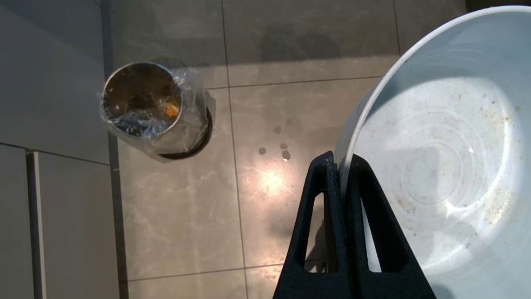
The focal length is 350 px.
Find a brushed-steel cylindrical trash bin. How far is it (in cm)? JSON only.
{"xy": [155, 114], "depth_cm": 94.1}
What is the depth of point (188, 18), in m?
1.148
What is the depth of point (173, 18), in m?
1.143
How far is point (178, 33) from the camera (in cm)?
114.4
